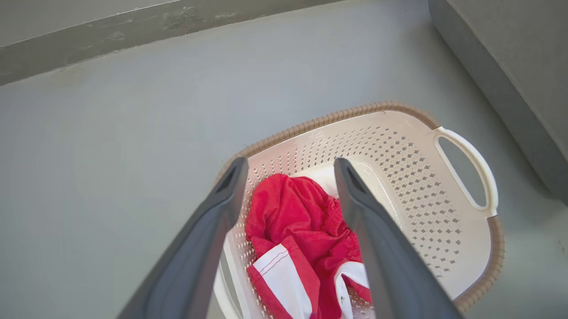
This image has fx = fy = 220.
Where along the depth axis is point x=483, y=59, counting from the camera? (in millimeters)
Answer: 372 millimetres
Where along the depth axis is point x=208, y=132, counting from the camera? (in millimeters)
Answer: 392 millimetres
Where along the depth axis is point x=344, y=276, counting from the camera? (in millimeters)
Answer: 249 millimetres
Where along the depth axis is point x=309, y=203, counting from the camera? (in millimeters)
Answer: 286 millimetres
